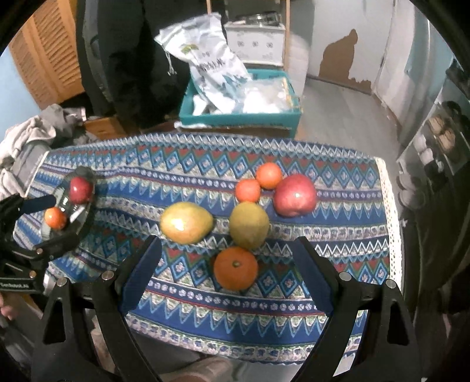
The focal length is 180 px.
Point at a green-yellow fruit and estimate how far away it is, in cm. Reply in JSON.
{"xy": [185, 222], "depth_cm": 25.1}
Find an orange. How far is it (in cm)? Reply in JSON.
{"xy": [235, 266], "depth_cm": 22.3}
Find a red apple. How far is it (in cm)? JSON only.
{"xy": [294, 198], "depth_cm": 25.5}
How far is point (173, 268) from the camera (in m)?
0.272
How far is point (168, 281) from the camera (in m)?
0.259
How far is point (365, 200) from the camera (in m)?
0.288
